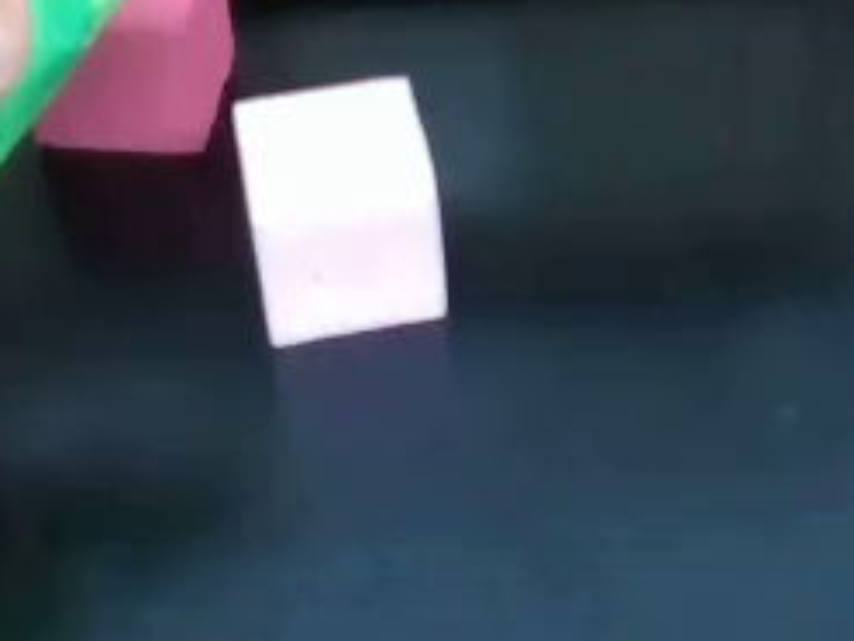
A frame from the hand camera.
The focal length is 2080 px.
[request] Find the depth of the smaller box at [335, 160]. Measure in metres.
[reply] 0.412m
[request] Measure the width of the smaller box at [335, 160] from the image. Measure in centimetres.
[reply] 3.5cm
